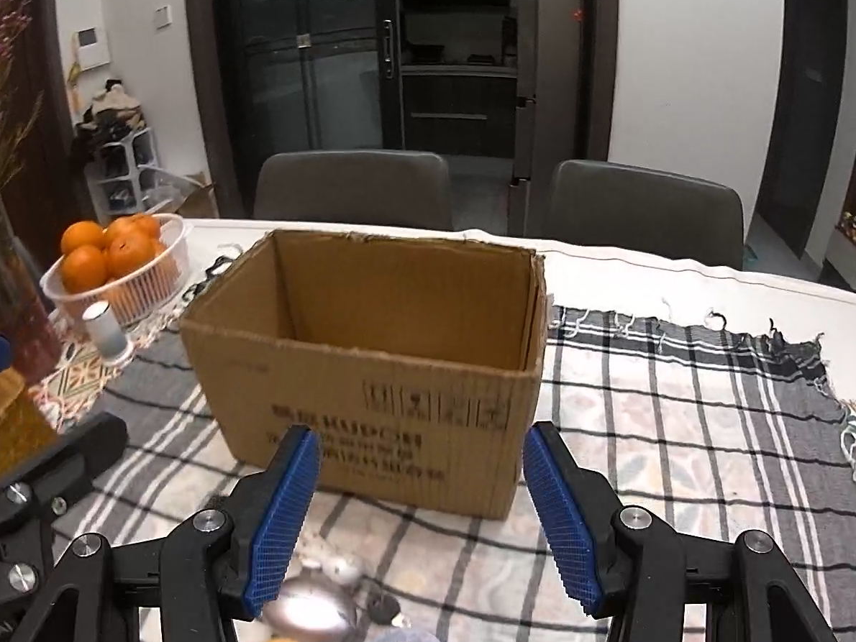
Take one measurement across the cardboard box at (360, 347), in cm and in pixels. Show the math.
Actual span ≈ 20.1 cm
Opposite edges: (343, 490), (374, 236)
Apparent span = √((374 − 343)² + (490 − 236)²) = 256 px
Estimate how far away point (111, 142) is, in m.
1.40
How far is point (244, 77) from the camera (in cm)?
150.8
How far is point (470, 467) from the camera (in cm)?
26.3
